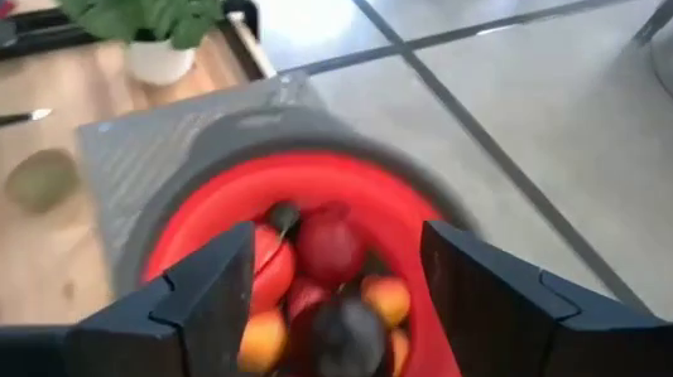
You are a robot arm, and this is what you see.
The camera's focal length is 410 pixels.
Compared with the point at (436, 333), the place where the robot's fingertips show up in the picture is higher.
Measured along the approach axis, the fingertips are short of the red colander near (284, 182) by 0.159 meters.
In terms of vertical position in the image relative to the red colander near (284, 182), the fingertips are further down.
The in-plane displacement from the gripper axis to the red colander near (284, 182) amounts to 0.026 meters to the left and 0.046 meters down.
